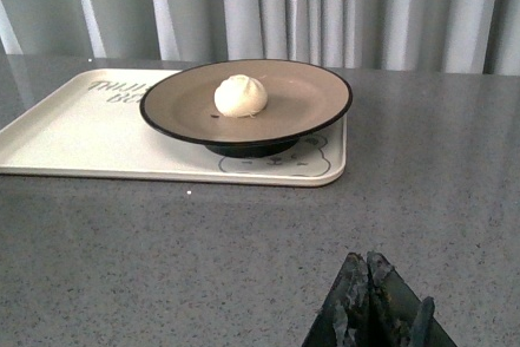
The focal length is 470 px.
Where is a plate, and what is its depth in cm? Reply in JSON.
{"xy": [308, 97], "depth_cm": 54.2}
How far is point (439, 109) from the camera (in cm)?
59.9
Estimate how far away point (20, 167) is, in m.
0.441
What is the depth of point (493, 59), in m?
0.711
